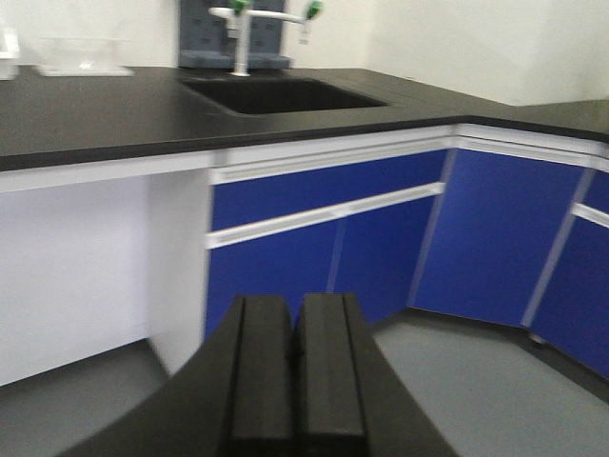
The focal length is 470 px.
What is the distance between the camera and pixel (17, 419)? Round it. 1.1 meters.
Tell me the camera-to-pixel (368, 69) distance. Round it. 2.0 meters.
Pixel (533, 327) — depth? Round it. 1.6 meters.
